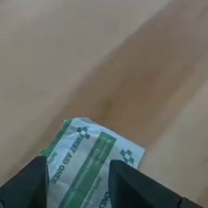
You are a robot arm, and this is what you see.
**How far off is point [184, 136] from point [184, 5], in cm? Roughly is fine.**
~8 centimetres

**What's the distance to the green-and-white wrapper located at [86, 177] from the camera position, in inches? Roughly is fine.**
~4 inches

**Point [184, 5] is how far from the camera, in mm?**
~163 millimetres

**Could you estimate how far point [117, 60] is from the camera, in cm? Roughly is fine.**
~14 centimetres

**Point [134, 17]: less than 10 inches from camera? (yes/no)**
yes

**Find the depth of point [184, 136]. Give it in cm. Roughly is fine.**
~12 centimetres

